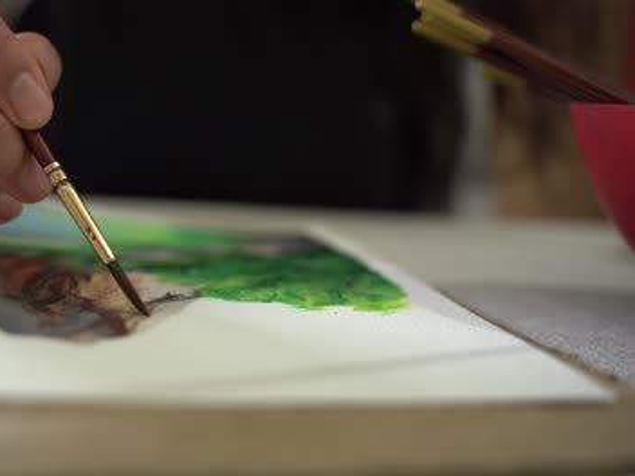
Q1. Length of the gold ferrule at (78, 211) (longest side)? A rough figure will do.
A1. 3 cm

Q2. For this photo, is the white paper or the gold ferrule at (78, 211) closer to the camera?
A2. the white paper

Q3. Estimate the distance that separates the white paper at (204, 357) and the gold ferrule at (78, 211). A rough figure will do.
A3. 7 cm

